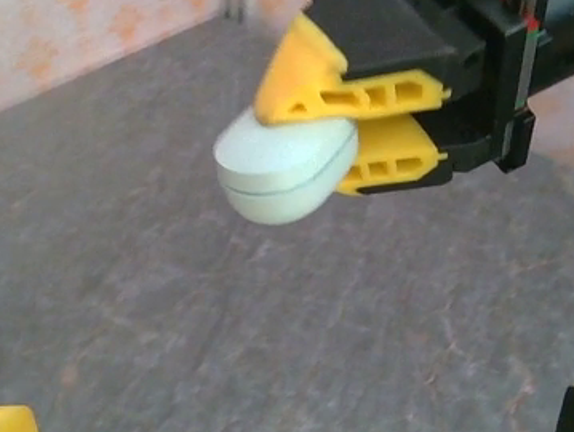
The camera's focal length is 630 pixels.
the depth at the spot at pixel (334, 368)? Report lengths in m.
about 0.506 meters
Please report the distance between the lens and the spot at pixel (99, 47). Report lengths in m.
about 0.827 meters
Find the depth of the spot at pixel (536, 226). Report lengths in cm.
about 65.8 centimeters
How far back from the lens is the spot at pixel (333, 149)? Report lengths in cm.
about 21.3 centimeters
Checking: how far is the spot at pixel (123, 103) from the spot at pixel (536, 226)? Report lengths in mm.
about 494 millimeters
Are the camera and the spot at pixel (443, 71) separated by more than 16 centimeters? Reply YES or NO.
YES
